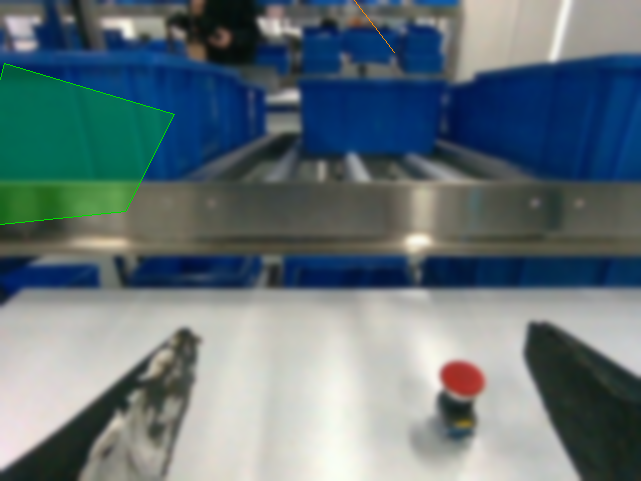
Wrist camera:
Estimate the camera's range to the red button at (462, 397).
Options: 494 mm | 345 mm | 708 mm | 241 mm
345 mm

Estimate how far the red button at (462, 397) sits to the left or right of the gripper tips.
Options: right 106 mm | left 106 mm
right 106 mm

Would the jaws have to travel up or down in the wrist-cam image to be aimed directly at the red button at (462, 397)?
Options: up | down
down

